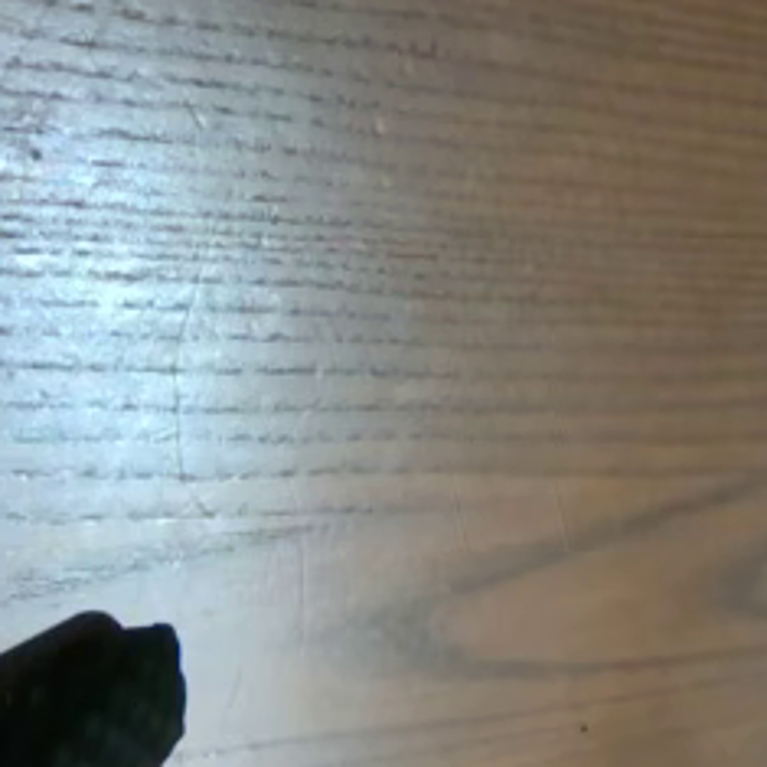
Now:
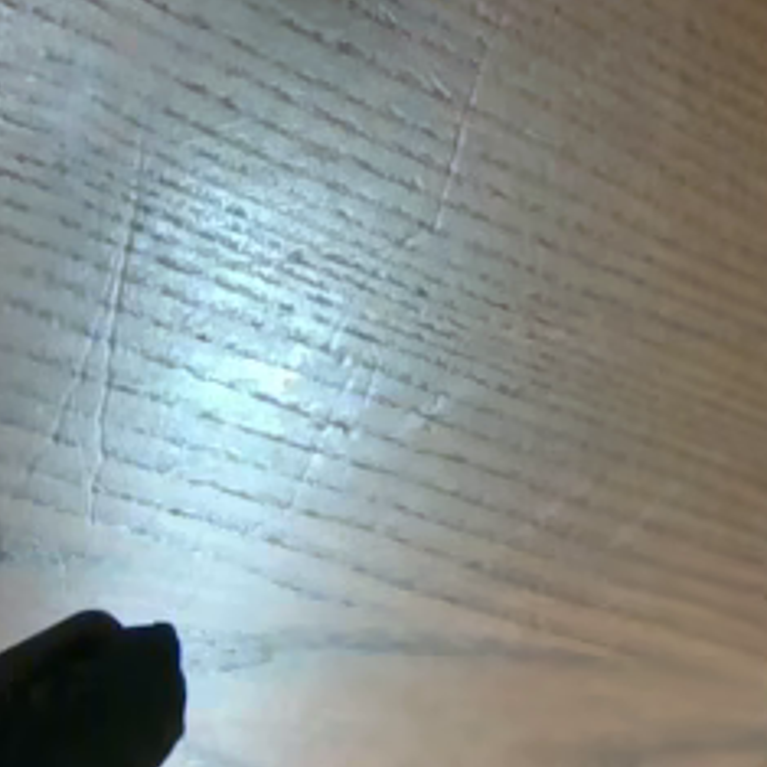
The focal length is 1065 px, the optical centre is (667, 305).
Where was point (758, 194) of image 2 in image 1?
out of view
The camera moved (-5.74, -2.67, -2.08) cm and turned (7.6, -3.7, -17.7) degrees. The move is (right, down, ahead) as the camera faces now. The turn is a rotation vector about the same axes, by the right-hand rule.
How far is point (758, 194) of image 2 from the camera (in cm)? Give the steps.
Match in image 1: out of view, so can't triangulate
Depth ≈ 16.4 cm
